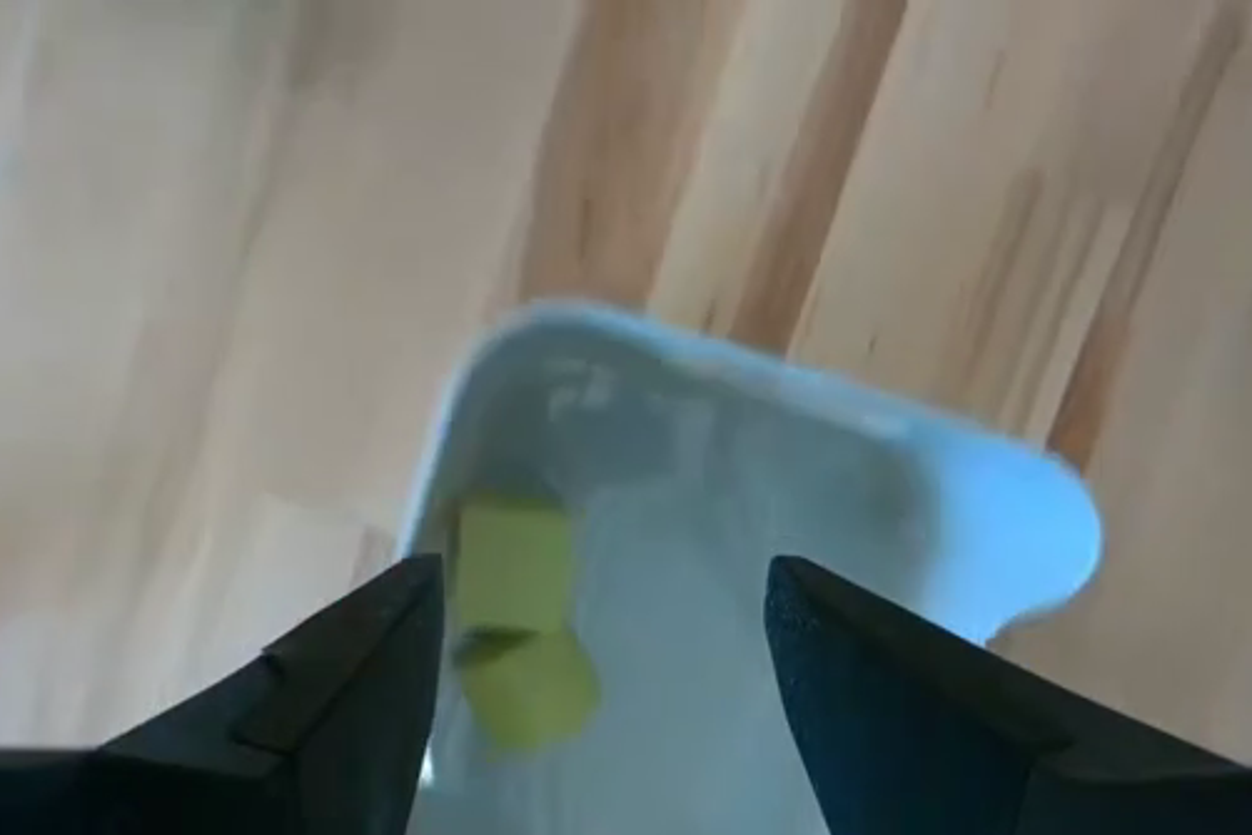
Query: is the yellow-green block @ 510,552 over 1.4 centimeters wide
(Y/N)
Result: Y
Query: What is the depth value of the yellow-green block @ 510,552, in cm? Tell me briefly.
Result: The camera is 20.8 centimeters from the yellow-green block @ 510,552.
